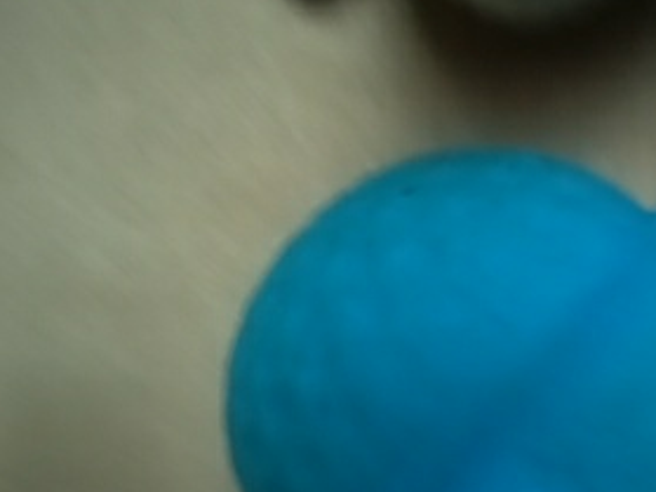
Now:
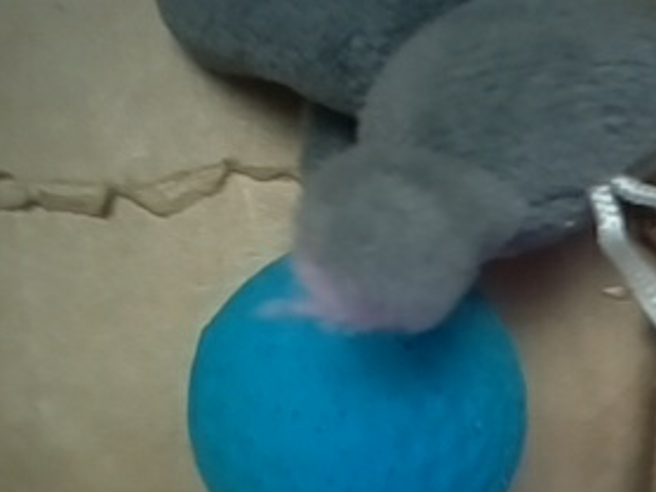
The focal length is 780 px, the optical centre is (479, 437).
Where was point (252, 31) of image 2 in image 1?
out of view
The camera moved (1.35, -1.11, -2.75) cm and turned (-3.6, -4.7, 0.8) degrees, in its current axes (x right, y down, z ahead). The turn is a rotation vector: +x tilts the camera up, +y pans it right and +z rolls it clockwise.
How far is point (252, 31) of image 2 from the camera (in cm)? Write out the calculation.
In image 1: out of view, so can't triangulate
Estimated depth ≈ 8.7 cm
